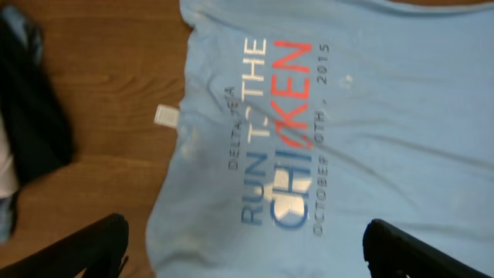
What is the projected distance from the fingertips to the small white tag @ column 167, row 116 along the approach direction?
28.2 cm
Where does the small white tag @ column 167, row 116 sit laterally compared with the fingertips?
left by 12.1 cm
Checking: how far is the T-shirt @ column 335, row 128 from my camera right now?
38.1 cm
Relative to where the hand is now, is the T-shirt @ column 335, row 128 left or right?
right
